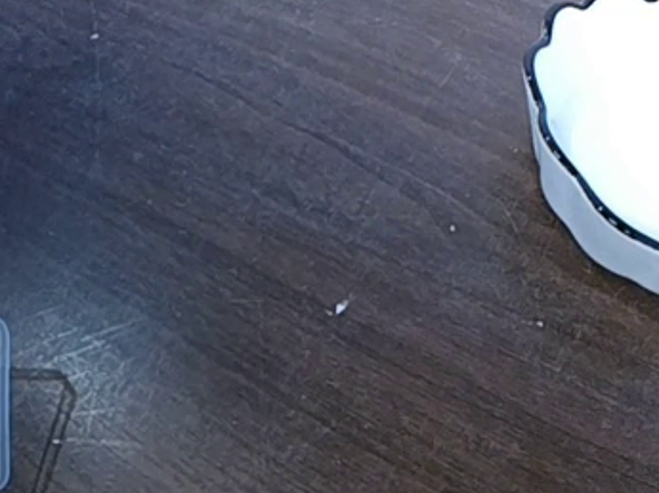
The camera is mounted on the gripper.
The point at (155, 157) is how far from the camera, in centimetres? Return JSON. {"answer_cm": 27.0}
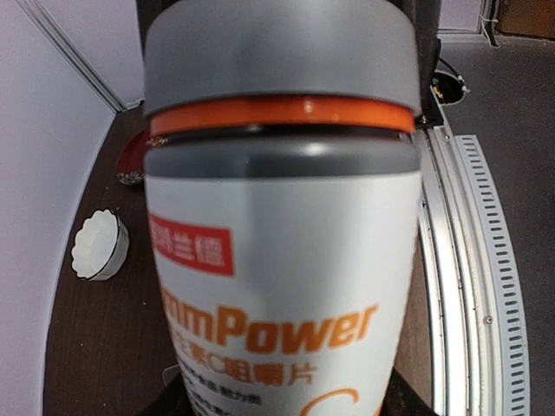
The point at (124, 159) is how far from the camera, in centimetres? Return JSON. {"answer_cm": 57.5}
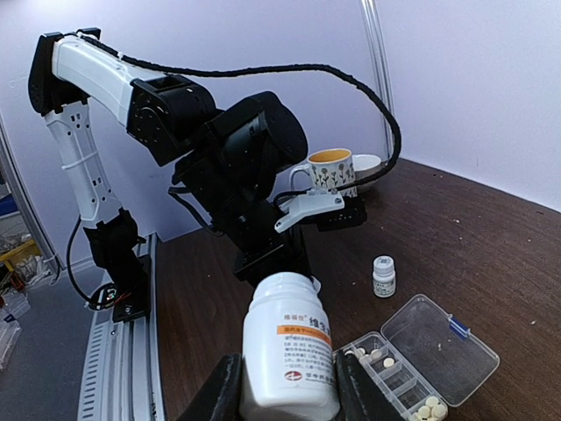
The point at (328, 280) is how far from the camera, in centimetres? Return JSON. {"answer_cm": 42.3}
